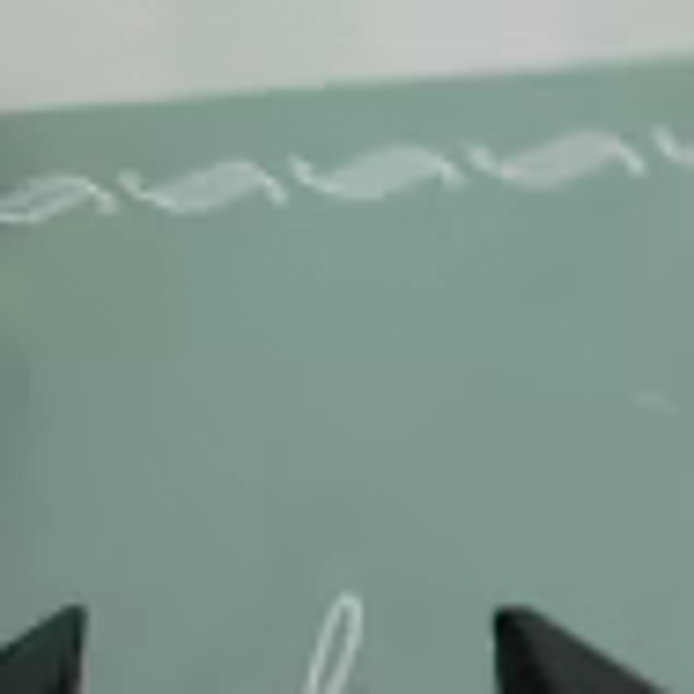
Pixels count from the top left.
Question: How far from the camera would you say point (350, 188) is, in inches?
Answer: ~13.8 in

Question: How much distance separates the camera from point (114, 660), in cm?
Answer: ~37.3 cm

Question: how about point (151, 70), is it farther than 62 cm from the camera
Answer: No

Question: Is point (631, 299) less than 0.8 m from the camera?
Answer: Yes

